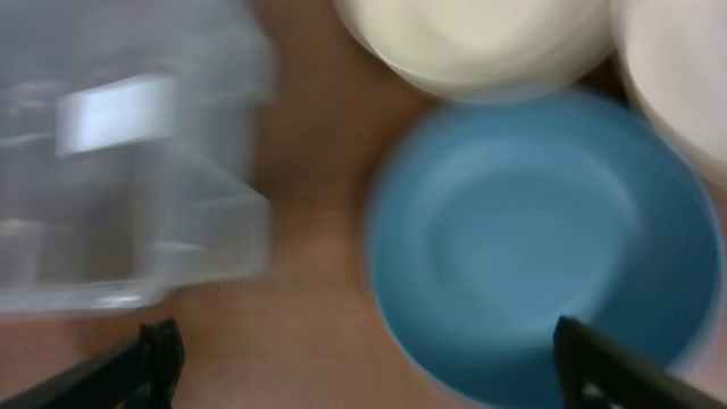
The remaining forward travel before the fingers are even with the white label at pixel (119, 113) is 33.0 cm.
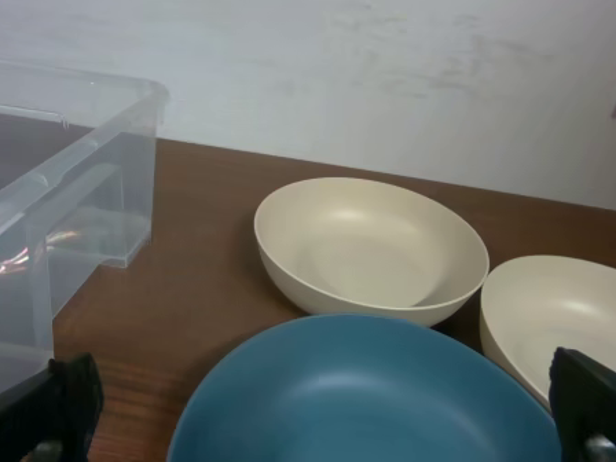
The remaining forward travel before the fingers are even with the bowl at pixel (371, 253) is 31.0 cm.
